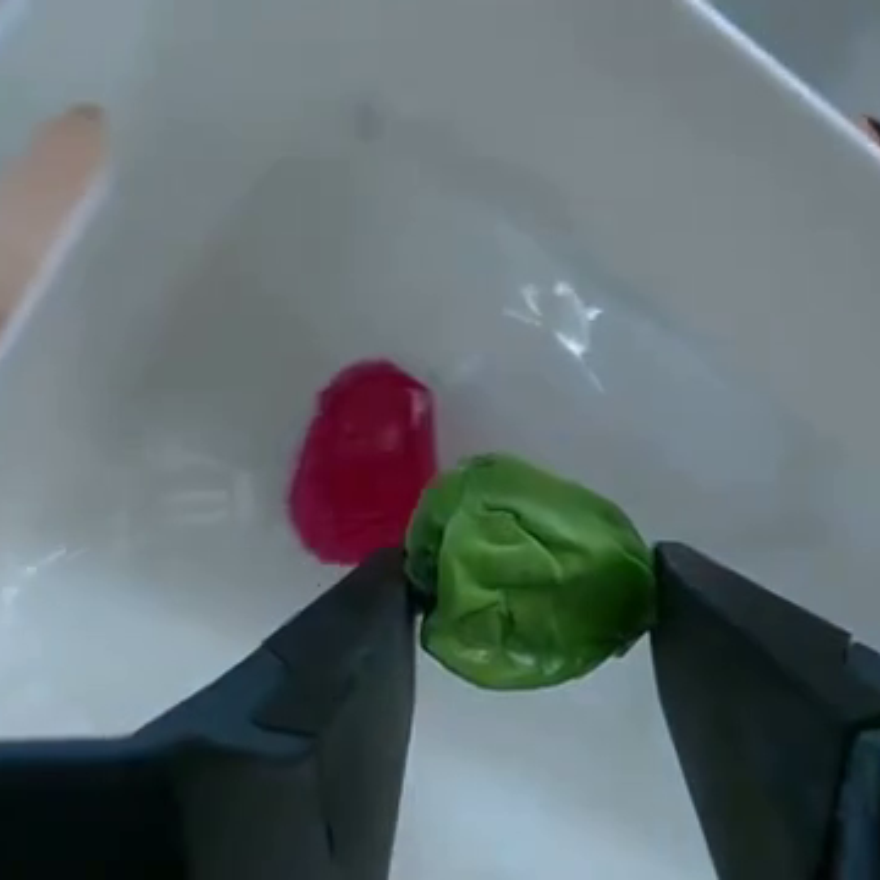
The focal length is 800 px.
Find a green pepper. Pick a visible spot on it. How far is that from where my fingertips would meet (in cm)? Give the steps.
Where the fingertips would meet: pixel (550, 579), depth ≈ 10.9 cm
Green pepper: pixel (531, 558), depth ≈ 9.4 cm
Ahead = object depth - fingertip depth = 9.4 - 10.9 = -1.5 cm
Right of the fingertips ≈ -0.4 cm
Down from the fingertips ≈ -0.5 cm
Distance = sqrt(ahead^2 + right^2 + down^2) = sqrt((-1.5)^2 + (-0.4)^2 + (-0.5)^2) = 1.6 cm
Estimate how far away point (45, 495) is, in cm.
14.5
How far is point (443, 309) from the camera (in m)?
0.152
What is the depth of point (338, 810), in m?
0.062
